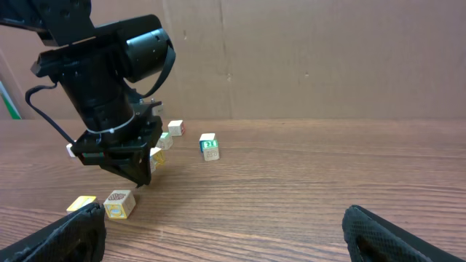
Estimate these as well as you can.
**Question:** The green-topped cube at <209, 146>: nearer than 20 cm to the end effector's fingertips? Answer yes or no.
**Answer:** no

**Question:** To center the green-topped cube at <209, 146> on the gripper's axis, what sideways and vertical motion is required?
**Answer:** left by 4.5 cm, then down by 15.4 cm

